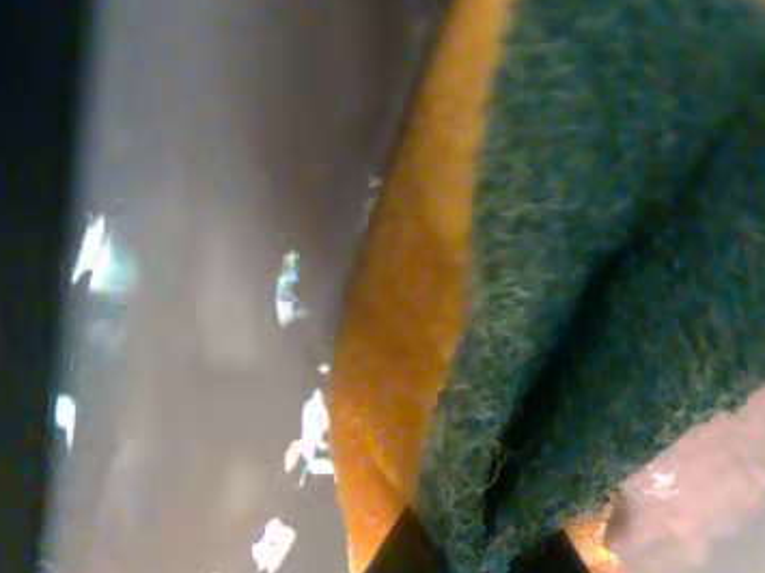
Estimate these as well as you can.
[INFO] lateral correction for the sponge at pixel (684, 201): right
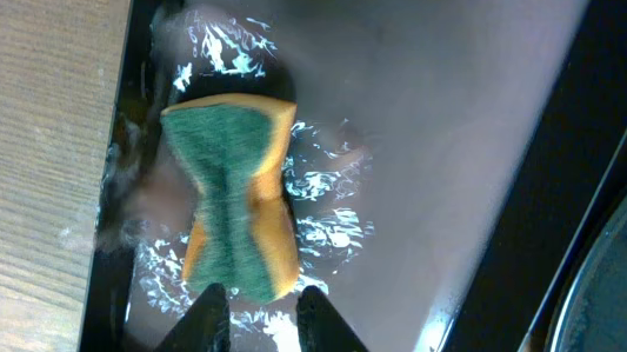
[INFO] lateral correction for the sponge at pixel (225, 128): left
